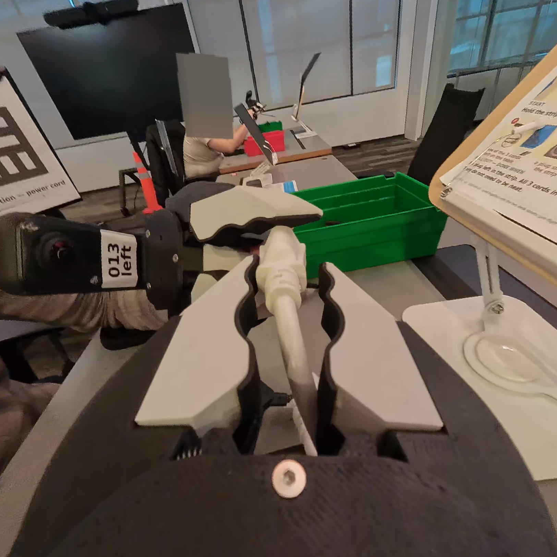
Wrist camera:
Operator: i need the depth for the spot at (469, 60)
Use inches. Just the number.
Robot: 173.5
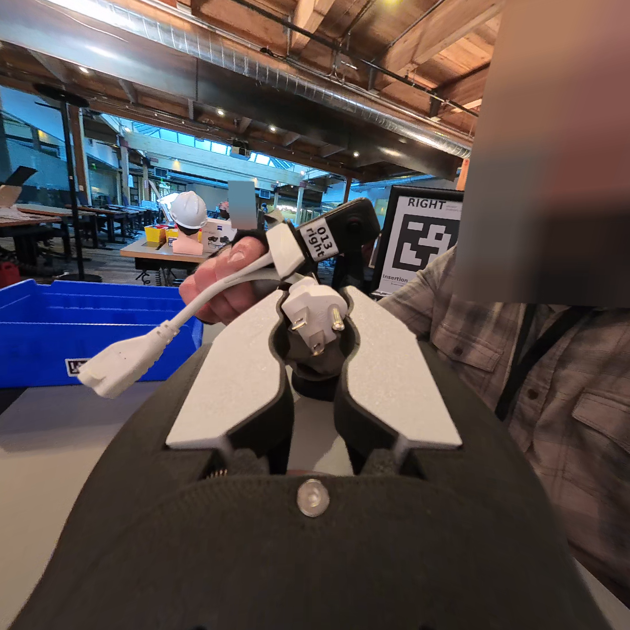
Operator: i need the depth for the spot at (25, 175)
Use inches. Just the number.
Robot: 98.4
